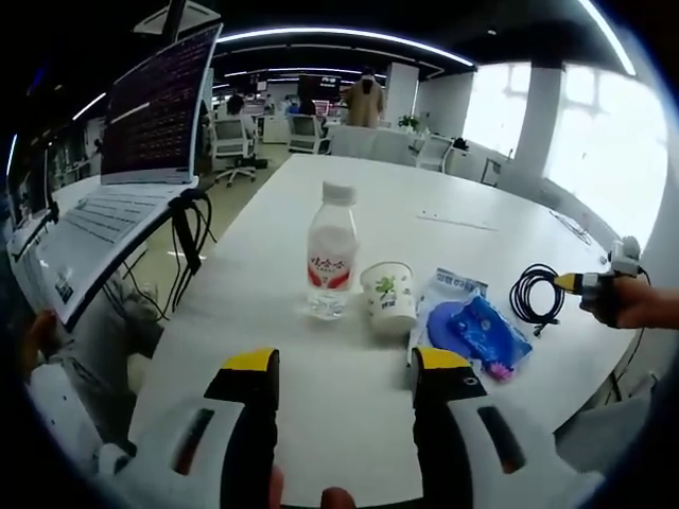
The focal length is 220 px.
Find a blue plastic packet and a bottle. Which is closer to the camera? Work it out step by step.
Blue plastic packet: pixel (493, 339), depth ~ 24.4 cm
Bottle: pixel (333, 241), depth ~ 20.9 cm
Compare the depths: 20.9 < 24.4
Closer: bottle
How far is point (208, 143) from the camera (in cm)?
251.7
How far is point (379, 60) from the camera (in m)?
4.39
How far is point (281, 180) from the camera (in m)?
0.67
